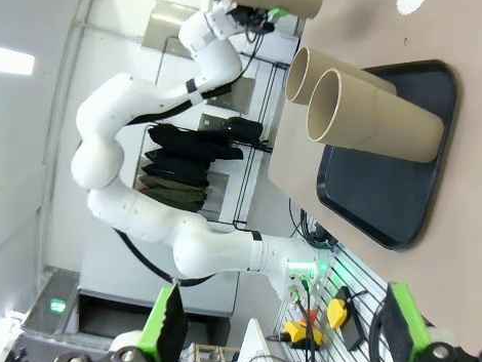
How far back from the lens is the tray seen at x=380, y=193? 55.1 centimeters.
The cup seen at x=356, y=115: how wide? 7.6 centimeters.
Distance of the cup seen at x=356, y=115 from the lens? 38.3 centimeters.
